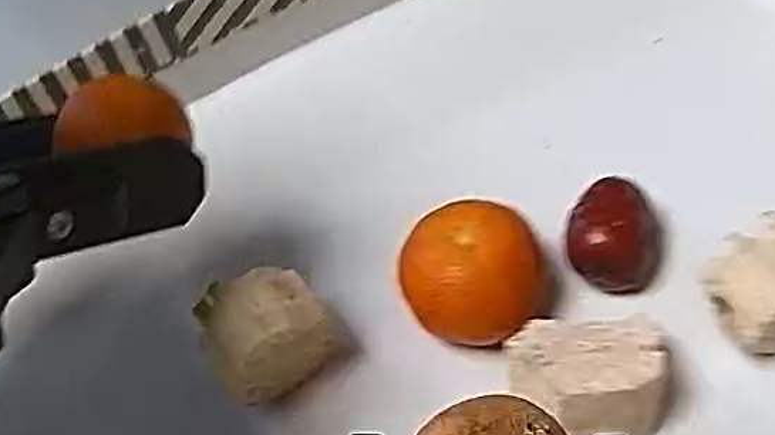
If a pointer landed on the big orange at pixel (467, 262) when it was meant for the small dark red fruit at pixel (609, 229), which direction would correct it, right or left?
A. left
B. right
B

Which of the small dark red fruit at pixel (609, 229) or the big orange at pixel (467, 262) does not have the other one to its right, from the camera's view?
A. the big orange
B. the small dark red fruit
B

